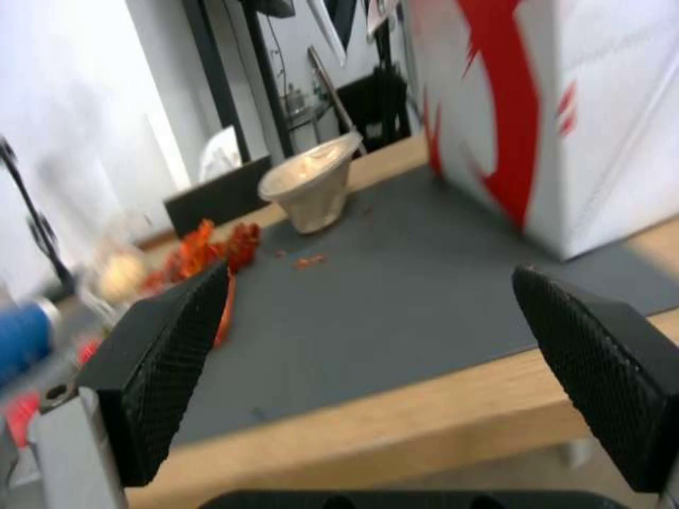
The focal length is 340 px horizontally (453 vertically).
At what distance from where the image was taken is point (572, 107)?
0.213 metres

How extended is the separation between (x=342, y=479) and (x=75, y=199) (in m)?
1.013

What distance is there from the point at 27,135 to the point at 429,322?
107.1 centimetres

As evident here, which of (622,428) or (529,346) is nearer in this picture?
(622,428)

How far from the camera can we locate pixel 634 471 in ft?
0.244

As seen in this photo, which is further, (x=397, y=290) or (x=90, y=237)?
(x=90, y=237)

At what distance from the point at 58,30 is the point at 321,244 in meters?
0.786

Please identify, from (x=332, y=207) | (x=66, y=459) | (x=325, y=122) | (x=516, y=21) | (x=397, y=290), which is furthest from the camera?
(x=325, y=122)

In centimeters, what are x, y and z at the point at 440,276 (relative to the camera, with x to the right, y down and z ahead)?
(8.4, 1.5, 28.7)

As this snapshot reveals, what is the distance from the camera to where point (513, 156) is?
0.268 metres

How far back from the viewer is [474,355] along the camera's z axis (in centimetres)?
20.7

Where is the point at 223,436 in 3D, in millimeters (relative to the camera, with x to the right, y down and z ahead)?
(-80, 94, 234)

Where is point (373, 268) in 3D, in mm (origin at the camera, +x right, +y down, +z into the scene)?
(33, 12, 343)

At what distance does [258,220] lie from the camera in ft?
2.244

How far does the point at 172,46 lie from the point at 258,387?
0.884 m

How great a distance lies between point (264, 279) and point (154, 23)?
712mm

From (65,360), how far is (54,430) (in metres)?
0.486

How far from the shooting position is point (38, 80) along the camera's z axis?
0.808 meters

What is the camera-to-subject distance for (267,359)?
0.943ft

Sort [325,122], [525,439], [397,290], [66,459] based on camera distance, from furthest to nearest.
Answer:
[325,122] > [397,290] > [525,439] > [66,459]

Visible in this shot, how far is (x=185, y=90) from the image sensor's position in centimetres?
91.7

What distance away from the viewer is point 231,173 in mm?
740

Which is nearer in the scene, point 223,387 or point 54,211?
point 223,387
